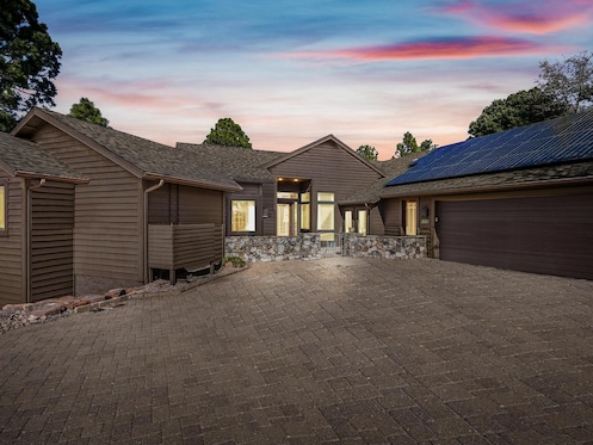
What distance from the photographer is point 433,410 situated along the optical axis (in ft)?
14.4

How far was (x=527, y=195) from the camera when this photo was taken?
13.0 m

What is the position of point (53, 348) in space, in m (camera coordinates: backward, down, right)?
(-6.60, 2.28, -4.39)

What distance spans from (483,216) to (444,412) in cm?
1182

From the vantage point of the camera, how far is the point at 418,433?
13.1ft

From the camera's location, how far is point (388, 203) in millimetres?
21134

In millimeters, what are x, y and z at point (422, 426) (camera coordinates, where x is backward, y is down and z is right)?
(-4099, 2184, 1348)

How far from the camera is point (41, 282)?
11.8 meters

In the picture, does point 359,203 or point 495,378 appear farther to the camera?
point 359,203

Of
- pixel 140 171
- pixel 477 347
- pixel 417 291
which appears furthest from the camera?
pixel 140 171

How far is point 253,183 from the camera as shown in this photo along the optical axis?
21.8m

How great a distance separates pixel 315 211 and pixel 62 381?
1922 cm

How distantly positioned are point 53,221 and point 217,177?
7.09 m

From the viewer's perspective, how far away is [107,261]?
1240 centimetres

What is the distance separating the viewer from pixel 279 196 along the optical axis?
24.1 meters

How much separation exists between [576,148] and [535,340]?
9.80 metres

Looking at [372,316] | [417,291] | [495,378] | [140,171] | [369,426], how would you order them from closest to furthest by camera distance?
[369,426] → [495,378] → [372,316] → [417,291] → [140,171]

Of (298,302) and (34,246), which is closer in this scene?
(298,302)

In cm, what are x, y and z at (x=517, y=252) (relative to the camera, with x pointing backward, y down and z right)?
(-1337, 103, 760)

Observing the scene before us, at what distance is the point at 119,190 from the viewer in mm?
12138

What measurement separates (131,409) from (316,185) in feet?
66.1

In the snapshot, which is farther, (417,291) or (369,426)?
(417,291)

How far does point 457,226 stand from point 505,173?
2698mm
